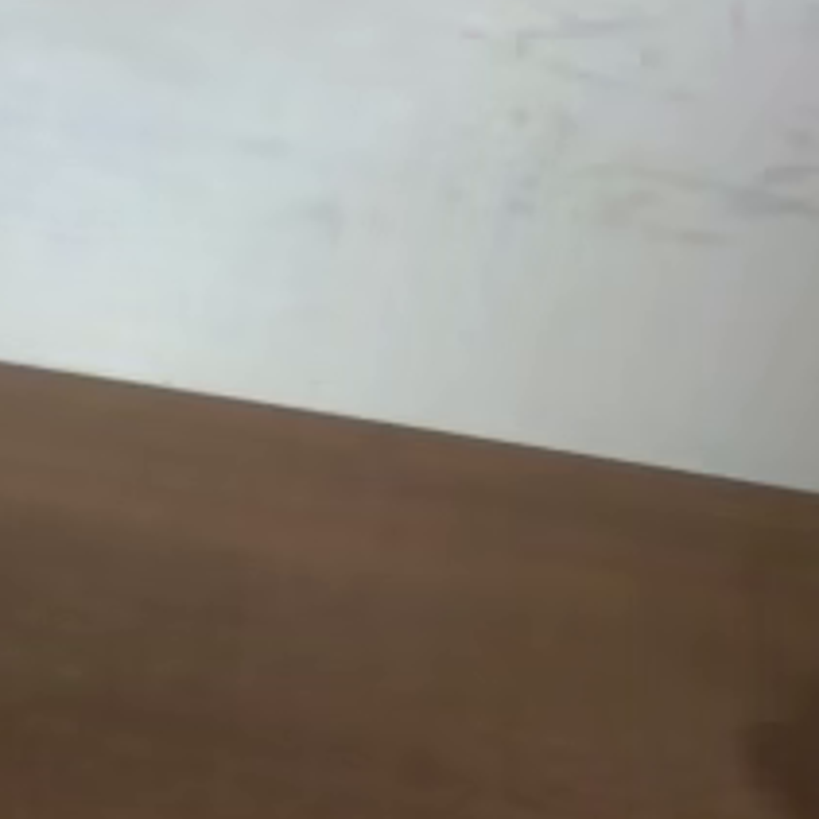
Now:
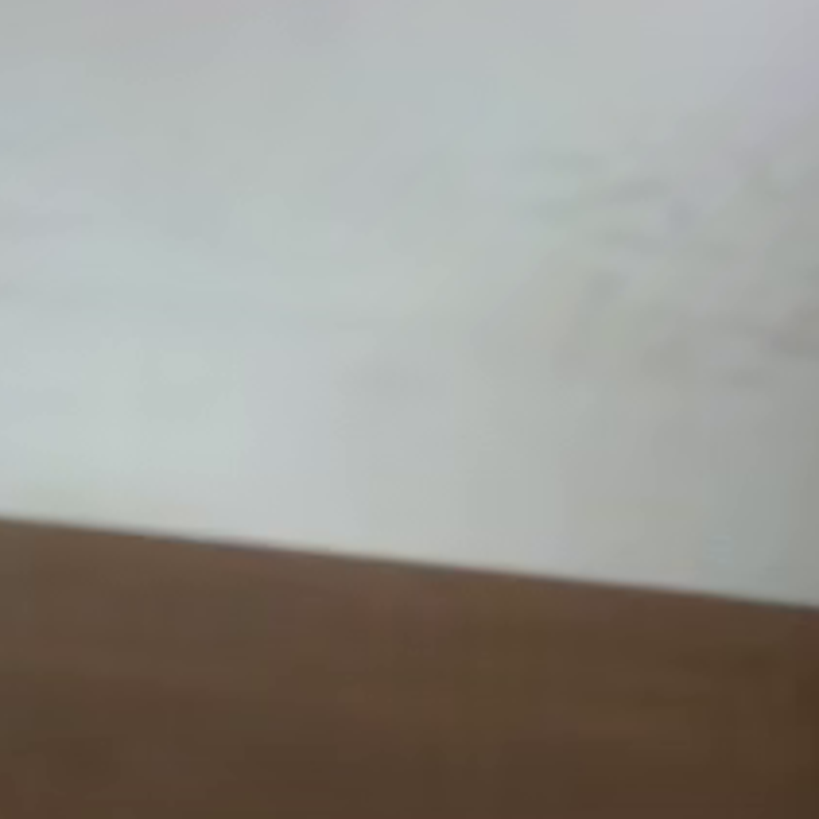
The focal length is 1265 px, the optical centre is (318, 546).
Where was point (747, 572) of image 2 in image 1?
[692, 445]
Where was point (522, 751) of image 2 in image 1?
[456, 603]
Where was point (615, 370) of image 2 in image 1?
[574, 223]
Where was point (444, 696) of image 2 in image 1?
[378, 547]
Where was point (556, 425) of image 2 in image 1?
[509, 279]
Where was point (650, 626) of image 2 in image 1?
[591, 493]
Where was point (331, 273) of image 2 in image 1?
[283, 100]
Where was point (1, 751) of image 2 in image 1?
out of view
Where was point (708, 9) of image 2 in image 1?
out of view
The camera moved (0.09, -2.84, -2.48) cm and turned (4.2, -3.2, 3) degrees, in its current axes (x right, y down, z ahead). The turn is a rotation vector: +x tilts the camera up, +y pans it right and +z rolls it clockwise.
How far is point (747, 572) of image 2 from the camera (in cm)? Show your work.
In image 1: (692, 445)
Lens distortion: small
With the camera's turn undone = (692, 445) rotated by (-4.2, 3.2, -3) degrees = (765, 515)
Disparity in y = 515 − 572 = -57 px
Pixels from centre = 515 − 546 = -31 px
Depth = (focal length × move down − pixels from centre × move ahead) / disparity = (1265 × (-2.84) − (-31) × (-2.48)) / (-57) = (-3592.6 − 76.88) / (-57) = -3669.48 / (-57) = 64.4 cm
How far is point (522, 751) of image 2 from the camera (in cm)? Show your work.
In image 1: (456, 603)
Lens distortion: small
With the camera's turn undone = (456, 603) rotated by (-4.2, 3.2, -3) degrees = (534, 688)
Disparity in y = 688 − 751 = -63 px
Pixels from centre = 688 − 546 = 142 px
Depth = (focal length × move down − pixels from centre × move ahead) / disparity = (1265 × (-2.84) − 142 × (-2.48)) / (-63) = (-3592.6 − (-352.16)) / (-63) = -3240.44 / (-63) = 51.4 cm
